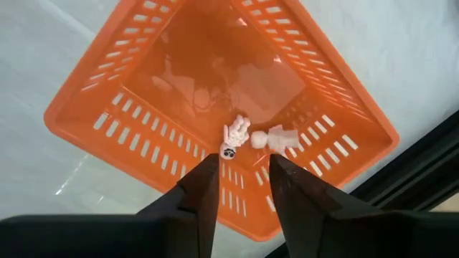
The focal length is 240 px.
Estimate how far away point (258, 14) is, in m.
0.131
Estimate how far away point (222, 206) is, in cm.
15.7
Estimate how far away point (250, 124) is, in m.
0.176
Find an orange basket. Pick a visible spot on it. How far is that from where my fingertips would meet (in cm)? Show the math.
Where the fingertips would meet: pixel (251, 168), depth ~ 10.9 cm
Orange basket: pixel (100, 114), depth ~ 12.9 cm
Forward = object depth - fingertip depth = 12.9 - 10.9 = 2.0 cm
Right of the fingertips ~ -8.1 cm
Down from the fingertips ~ -2.6 cm
Straight-line distance = sqrt(forward**2 + right**2 + down**2) = sqrt(2.0**2 + (-8.1)**2 + (-2.6)**2) = 8.7 cm
